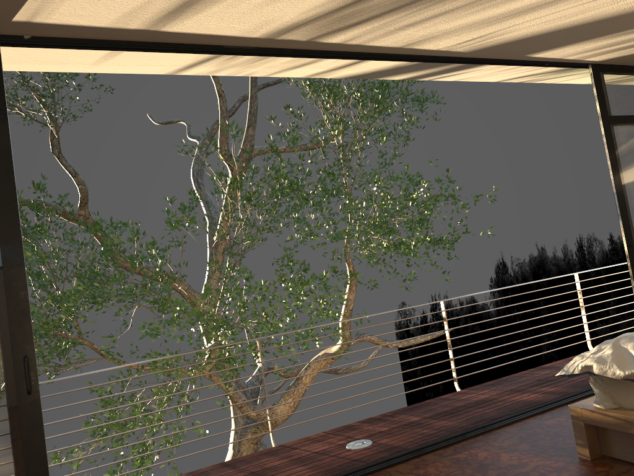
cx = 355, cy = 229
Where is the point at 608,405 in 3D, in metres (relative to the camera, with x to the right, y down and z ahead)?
(1.25, 0.87, 2.71)

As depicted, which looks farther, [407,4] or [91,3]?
[407,4]

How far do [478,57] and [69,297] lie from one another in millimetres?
5493

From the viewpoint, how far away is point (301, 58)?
3.49 metres

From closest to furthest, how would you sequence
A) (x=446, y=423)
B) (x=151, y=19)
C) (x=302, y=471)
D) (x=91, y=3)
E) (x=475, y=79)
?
1. (x=91, y=3)
2. (x=151, y=19)
3. (x=302, y=471)
4. (x=446, y=423)
5. (x=475, y=79)

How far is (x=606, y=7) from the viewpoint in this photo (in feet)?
9.68

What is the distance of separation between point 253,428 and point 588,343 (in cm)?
771

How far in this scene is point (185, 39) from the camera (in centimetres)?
288

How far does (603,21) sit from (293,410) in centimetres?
948

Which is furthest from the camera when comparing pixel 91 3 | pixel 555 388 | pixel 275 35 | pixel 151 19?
pixel 555 388

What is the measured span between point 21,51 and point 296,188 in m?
5.02

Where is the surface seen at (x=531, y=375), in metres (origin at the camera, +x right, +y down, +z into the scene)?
(1.53, 1.26, 4.74)

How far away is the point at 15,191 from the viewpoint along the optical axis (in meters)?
2.51

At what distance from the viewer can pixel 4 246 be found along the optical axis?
96.9 inches

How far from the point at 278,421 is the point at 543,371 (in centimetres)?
728

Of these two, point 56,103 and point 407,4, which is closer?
point 407,4

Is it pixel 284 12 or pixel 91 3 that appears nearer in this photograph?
pixel 91 3

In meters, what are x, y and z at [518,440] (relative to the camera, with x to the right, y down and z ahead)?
(0.96, 1.25, 3.23)

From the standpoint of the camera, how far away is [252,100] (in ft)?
37.4

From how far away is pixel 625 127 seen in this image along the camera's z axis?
4.48 metres

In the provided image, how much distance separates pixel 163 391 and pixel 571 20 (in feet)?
20.3

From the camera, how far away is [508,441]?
325cm

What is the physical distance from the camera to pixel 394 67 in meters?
3.97
